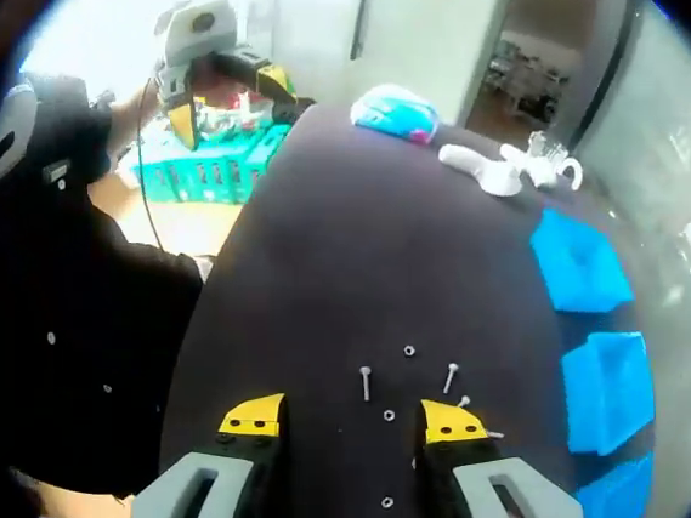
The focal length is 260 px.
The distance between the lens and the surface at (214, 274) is 21.3 cm.
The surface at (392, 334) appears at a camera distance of 19.6 cm.
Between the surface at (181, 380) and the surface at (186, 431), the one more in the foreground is the surface at (186, 431).
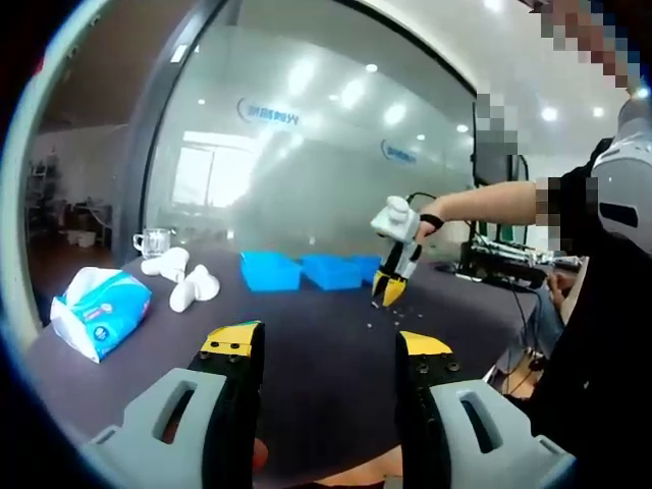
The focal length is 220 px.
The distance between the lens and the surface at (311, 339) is 27.2 cm.
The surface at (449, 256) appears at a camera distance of 129.6 cm.
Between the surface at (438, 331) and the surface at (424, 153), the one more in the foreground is the surface at (438, 331).
